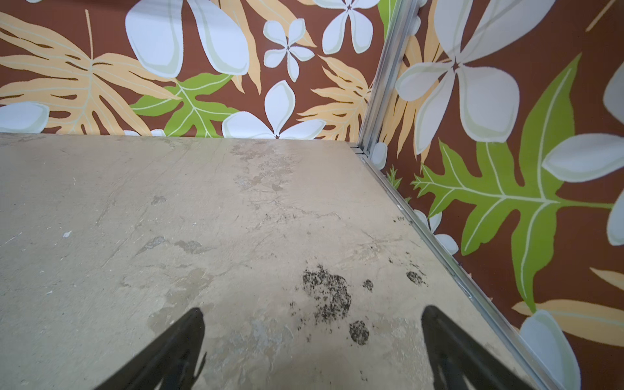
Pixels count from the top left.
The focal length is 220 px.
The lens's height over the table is 20.2 cm.
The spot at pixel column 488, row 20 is 23.2 cm above the table.
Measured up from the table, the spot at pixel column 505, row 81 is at 17.9 cm.
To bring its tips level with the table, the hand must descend 10.5 cm.
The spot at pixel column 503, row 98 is 16.3 cm above the table.
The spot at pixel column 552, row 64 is 20.2 cm above the table.
